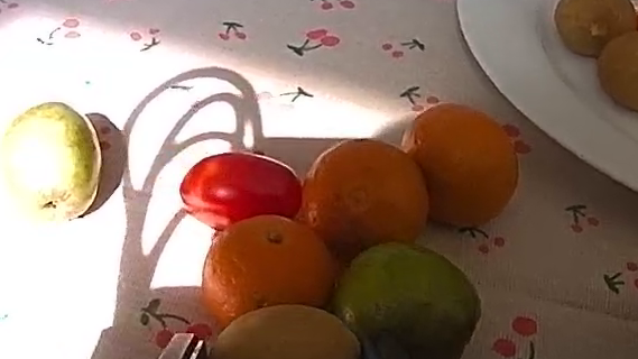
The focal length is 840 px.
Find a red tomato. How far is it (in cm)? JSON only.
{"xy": [223, 187], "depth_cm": 21.1}
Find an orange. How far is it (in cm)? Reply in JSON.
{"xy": [467, 157], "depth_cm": 21.3}
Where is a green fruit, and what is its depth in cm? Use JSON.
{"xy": [404, 294], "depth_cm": 17.7}
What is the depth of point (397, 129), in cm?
25.8
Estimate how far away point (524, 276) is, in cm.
21.5
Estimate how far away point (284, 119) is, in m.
0.26
